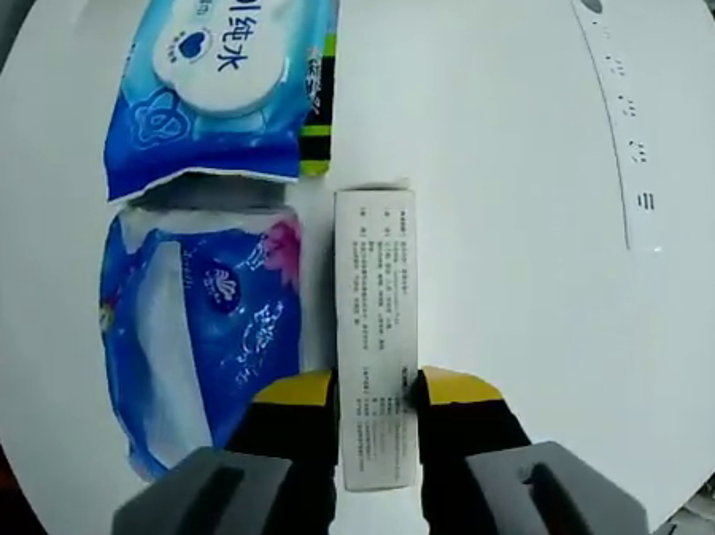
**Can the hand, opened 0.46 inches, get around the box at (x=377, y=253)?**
no

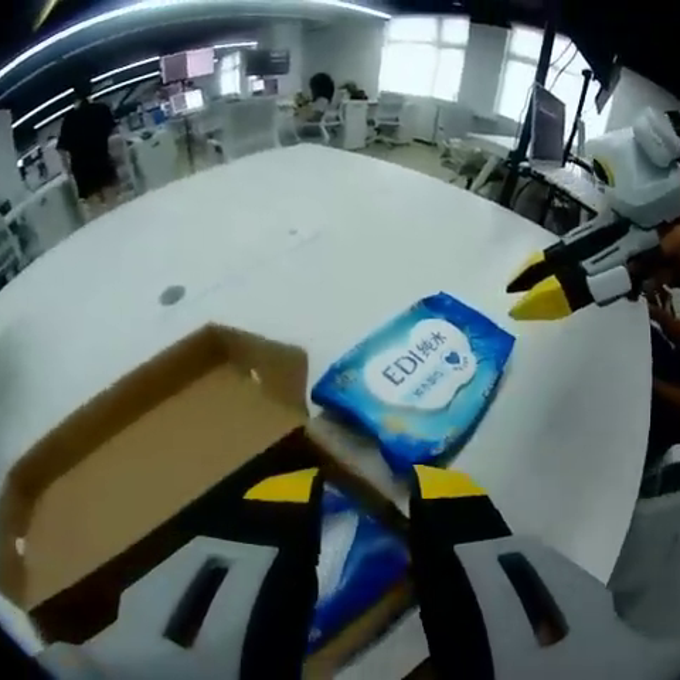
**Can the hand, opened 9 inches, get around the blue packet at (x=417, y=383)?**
yes

